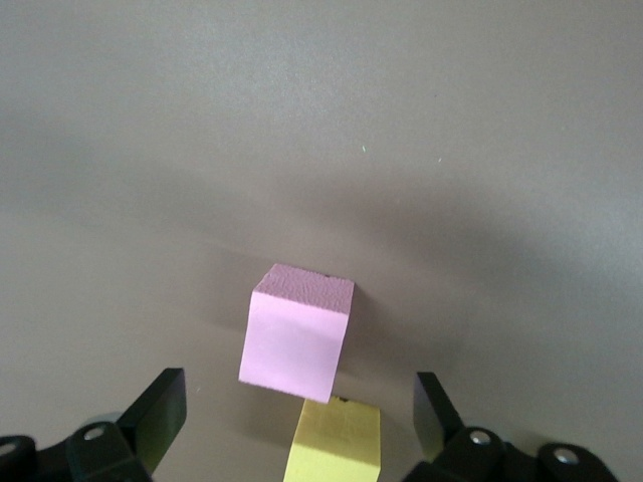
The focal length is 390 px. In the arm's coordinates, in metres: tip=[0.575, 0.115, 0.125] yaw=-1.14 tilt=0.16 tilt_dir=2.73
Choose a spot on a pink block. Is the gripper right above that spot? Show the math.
Pink block: pixel (299, 306)
Where the gripper would land: (322, 324)
Offset right in the image ≈ -0.013 m
Offset up in the image ≈ 0.012 m
Image right, in the arm's axes = (cos(yaw), sin(yaw)) = (cos(-1.14), sin(-1.14)) = (0.418, -0.909)
Image up, in the arm's axes = (-sin(yaw), cos(yaw)) = (0.909, 0.418)
Move = offset right × image right + offset up × image up = -0.013 × (0.418, -0.909) + 0.012 × (0.909, 0.418) = (0.005, 0.017) m
Goal = tip + move = (0.575, 0.115) + (0.005, 0.017) = (0.580, 0.132) m
Length of the move = √(0.005² + 0.017²) = 0.018 m
Lined up (within 0.02 m)? 0.018 < 0.02, so yes
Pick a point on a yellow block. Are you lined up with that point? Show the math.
Yellow block: pixel (336, 444)
Where the gripper would land: (322, 324)
Offset right in the image ≈ 0.005 m
Offset up in the image ≈ -0.089 m
Image right, in the arm's axes = (cos(yaw), sin(yaw)) = (cos(-1.14), sin(-1.14)) = (0.418, -0.909)
Image up, in the arm's axes = (-sin(yaw), cos(yaw)) = (0.909, 0.418)
Move = offset right × image right + offset up × image up = 0.005 × (0.418, -0.909) + (-0.089) × (0.909, 0.418) = (-0.079, -0.042) m
Goal = tip + move = (0.575, 0.115) + (-0.079, -0.042) = (0.496, 0.073) m
Length of the move = √((-0.079)² + (-0.042)²) = 0.089 m
Lined up (within 0.02 m)? 0.089 ≥ 0.02, so no
